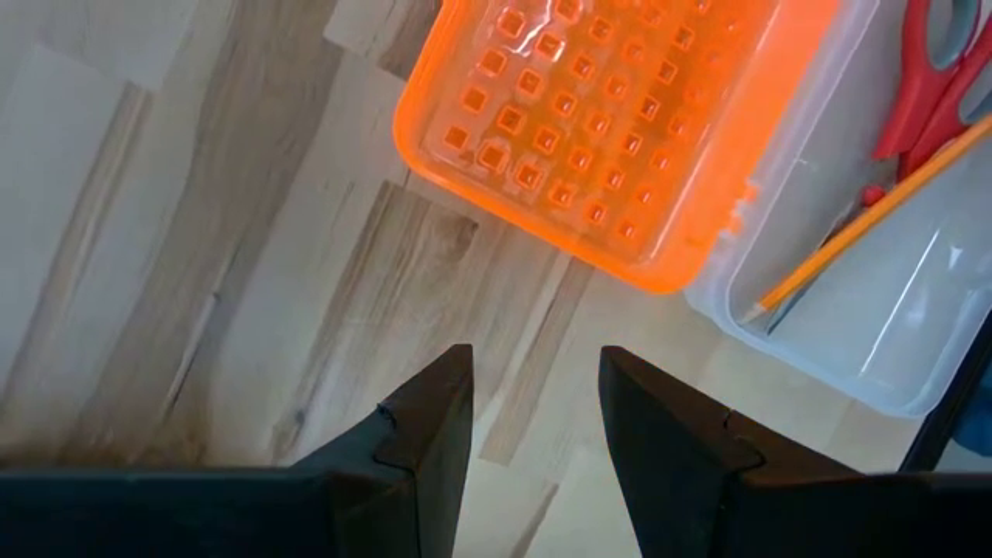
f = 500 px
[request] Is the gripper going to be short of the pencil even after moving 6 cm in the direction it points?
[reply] yes
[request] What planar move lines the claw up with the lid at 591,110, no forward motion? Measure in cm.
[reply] 2.9 cm to the right and 5.2 cm up.
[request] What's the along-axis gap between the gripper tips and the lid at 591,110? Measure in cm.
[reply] 13.1 cm ahead.
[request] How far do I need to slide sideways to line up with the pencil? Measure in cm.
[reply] 18.1 cm to the right, roughly.
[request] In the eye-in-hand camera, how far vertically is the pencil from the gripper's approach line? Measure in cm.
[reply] Should be 1.6 cm up.
